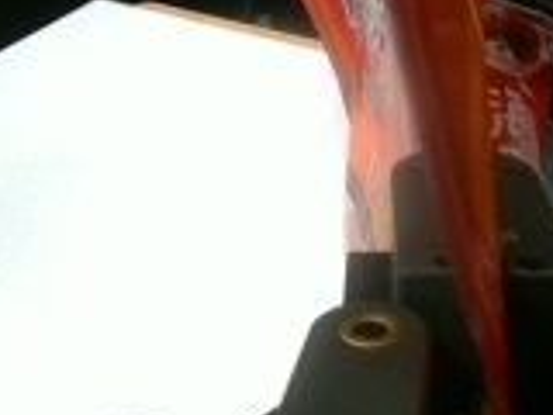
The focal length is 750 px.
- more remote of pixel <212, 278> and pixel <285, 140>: Pixel <285, 140>.
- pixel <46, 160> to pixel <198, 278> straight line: 20.3 cm.
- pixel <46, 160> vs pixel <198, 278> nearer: Pixel <198, 278>.
